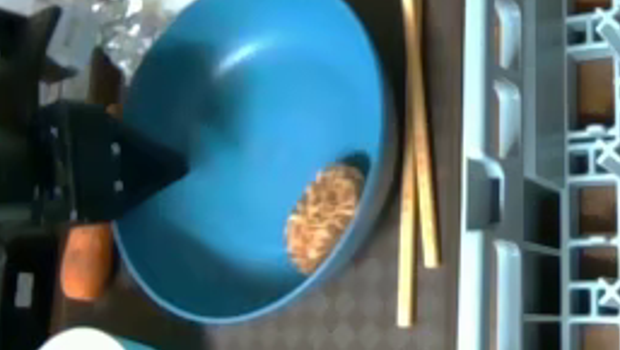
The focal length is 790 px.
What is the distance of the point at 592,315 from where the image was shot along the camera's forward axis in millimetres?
348

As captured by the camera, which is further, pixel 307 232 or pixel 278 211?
pixel 278 211

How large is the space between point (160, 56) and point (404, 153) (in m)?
0.173

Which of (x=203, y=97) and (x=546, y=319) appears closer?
(x=546, y=319)

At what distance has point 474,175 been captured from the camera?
1.015 feet

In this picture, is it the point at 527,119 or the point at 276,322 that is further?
the point at 276,322

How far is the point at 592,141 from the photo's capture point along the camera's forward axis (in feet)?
1.191

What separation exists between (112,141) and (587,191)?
0.878 feet

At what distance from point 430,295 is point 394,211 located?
0.173 ft

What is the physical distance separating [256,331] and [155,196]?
4.21 inches

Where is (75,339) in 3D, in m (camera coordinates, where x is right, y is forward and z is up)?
(-0.137, 0.508, -0.098)

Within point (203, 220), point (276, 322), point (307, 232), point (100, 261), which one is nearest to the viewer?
point (307, 232)

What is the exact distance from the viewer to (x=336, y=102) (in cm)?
47.7

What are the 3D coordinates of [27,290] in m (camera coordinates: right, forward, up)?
(-0.189, 0.588, -0.079)

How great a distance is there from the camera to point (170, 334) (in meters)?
0.526

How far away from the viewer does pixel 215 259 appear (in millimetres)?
500

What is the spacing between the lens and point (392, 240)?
0.438 m

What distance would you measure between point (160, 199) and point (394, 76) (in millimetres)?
169

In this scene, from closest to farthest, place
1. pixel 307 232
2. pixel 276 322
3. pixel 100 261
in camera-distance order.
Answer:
pixel 307 232
pixel 276 322
pixel 100 261

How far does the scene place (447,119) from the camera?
0.428 m

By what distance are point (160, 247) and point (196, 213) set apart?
32 mm

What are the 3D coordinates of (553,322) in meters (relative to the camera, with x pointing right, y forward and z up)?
(0.113, 0.355, -0.069)

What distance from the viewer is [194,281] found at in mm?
482
